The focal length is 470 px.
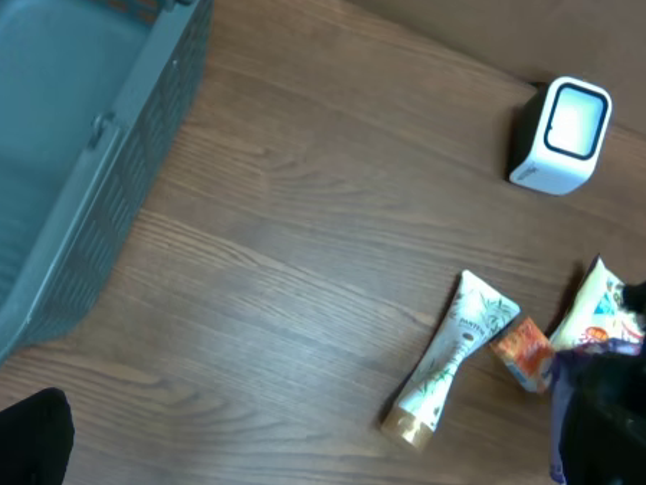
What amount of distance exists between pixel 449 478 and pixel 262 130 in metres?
0.455

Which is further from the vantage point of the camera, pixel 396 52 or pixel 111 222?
pixel 396 52

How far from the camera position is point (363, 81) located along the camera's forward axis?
618 millimetres

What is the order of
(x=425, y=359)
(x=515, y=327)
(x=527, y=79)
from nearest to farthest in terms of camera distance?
(x=425, y=359) → (x=515, y=327) → (x=527, y=79)

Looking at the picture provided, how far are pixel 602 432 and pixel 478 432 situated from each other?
0.515 metres

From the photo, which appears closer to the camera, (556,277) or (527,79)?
(556,277)

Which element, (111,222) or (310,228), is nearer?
(111,222)

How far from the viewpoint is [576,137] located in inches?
22.95

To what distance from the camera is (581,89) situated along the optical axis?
1.899 feet

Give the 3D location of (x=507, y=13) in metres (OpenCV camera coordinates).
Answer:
(0.233, -0.290, 0.601)

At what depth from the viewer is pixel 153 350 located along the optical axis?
0.477 metres

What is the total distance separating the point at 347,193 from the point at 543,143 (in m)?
0.246

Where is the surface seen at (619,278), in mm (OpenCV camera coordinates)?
(398, 49, 635)

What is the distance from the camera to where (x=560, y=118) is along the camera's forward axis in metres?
0.577

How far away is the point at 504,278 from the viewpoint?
594 mm

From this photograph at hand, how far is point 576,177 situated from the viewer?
0.594m

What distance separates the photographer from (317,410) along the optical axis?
50.1 centimetres

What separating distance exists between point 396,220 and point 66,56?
418mm

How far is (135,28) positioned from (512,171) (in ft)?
1.617

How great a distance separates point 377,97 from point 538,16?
218mm

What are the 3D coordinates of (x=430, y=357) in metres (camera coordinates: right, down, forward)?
(0.120, 0.129, 0.526)

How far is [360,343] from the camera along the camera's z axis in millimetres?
530

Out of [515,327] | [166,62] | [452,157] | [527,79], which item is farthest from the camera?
[527,79]
